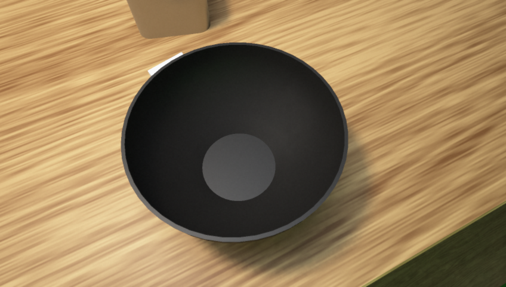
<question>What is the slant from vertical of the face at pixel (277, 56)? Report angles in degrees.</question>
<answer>about 5°</answer>
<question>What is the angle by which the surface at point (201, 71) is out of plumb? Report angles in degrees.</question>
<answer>about 21°</answer>
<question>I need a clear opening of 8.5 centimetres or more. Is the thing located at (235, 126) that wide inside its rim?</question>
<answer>yep</answer>
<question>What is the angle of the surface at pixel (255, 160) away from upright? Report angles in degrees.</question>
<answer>about 90°</answer>
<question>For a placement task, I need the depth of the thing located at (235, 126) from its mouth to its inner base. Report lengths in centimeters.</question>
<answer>about 7.5 centimetres</answer>
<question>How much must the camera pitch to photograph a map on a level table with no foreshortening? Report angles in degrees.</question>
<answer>about 27°</answer>
